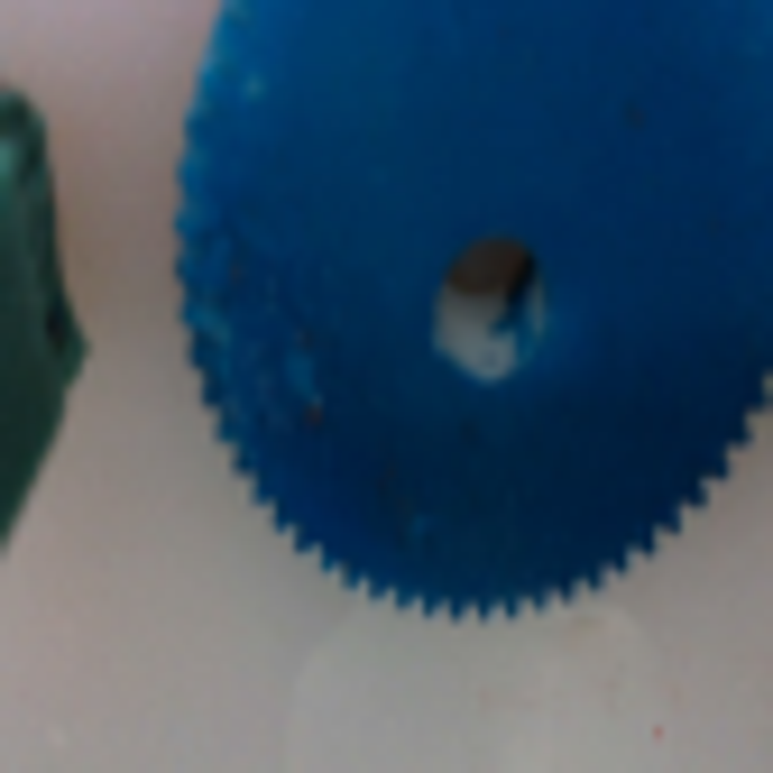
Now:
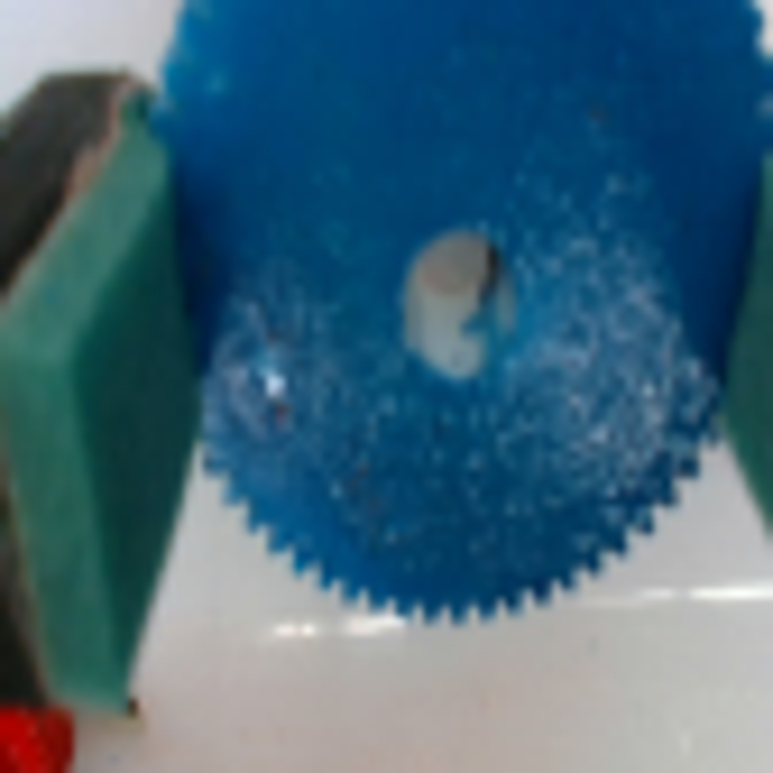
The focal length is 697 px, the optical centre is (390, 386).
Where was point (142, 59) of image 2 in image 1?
out of view
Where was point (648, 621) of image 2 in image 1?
out of view
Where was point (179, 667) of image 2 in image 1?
out of view
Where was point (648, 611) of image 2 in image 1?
out of view
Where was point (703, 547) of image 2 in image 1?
[536, 744]
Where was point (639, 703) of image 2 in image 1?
out of view
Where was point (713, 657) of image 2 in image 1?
out of view
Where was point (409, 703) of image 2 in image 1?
out of view
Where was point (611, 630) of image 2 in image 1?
out of view
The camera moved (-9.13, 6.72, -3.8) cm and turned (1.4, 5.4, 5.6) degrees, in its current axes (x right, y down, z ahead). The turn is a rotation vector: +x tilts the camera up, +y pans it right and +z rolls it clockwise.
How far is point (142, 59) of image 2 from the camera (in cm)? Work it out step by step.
Same point in image 1: out of view, so can't triangulate
Depth by eye: about 26.7 cm
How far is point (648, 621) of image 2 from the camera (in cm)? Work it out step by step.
Same point in image 1: out of view, so can't triangulate
Depth by eye: about 29.0 cm
